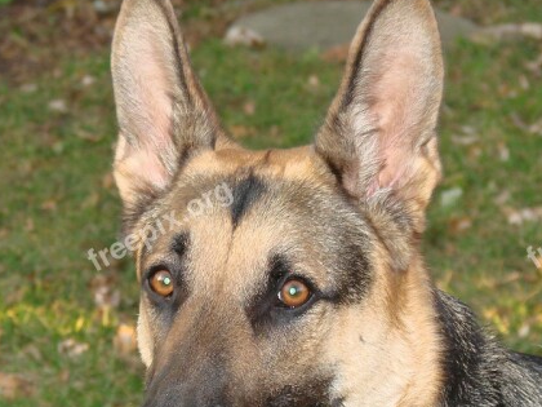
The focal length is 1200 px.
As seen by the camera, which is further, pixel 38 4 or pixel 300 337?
pixel 38 4

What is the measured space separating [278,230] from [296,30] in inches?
294

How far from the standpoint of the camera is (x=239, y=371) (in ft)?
11.8

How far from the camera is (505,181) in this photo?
8660mm

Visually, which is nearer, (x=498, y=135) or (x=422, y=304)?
(x=422, y=304)

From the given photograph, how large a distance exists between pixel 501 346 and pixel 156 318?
1.18 meters

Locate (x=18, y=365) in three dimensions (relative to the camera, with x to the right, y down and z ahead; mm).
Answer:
(-1490, 952, 6957)

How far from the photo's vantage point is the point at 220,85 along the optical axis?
400 inches

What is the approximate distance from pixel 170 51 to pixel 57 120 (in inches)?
235

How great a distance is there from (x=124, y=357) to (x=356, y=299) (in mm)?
3349

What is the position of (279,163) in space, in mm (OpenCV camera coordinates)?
(28, -136, 4101)

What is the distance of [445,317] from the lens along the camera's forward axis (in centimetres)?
391

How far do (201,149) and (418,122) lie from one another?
0.85 metres

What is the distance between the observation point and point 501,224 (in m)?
8.13

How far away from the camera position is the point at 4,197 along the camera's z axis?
8.90 metres

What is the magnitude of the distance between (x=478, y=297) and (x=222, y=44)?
4422 mm

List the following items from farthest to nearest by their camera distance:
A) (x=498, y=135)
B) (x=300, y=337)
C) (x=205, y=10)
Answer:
(x=205, y=10)
(x=498, y=135)
(x=300, y=337)

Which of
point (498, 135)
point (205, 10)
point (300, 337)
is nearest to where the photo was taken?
point (300, 337)

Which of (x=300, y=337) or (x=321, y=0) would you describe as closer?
(x=300, y=337)

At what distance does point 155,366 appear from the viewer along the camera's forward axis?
376 cm

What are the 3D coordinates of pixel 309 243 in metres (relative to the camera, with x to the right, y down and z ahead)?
(0.12, 0.13, 3.82)

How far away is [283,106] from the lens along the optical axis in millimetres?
9783

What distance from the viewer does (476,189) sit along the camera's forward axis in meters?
8.56
